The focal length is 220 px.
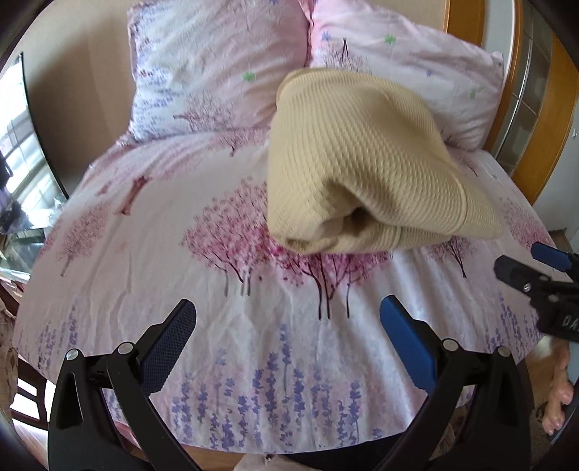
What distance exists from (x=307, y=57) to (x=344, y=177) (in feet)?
1.406

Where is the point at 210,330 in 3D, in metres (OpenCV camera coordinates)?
(-0.069, 0.083, 0.176)

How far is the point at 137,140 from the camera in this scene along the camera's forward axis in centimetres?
40.9

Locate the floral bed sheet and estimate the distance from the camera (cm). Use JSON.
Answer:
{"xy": [231, 283], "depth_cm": 20.7}

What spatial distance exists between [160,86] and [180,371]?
1.662ft

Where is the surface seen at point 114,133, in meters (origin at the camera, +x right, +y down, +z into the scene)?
(-0.545, -0.322, 0.484)

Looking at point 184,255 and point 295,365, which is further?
point 184,255

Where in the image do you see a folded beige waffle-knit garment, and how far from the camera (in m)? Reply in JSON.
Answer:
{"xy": [358, 167], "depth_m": 0.139}

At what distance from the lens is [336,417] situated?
130 millimetres

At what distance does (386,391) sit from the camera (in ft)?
0.461

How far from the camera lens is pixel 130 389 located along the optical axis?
0.041m

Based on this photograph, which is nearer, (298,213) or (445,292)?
(298,213)

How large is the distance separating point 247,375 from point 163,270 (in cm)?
13.9

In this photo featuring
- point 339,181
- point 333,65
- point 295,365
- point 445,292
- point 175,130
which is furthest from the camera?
point 175,130

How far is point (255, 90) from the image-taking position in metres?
0.372

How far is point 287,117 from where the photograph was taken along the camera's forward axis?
0.215 m

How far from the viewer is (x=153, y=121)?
38.1 cm

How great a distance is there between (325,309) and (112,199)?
1.202ft

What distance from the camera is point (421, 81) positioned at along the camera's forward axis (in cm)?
32.3
